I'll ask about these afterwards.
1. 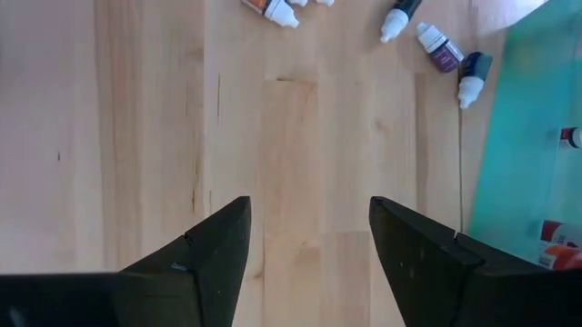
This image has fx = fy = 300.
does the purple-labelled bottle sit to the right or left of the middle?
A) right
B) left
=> A
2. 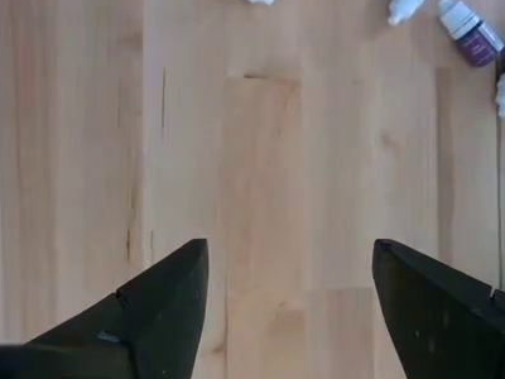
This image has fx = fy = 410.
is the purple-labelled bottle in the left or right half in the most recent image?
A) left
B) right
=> B
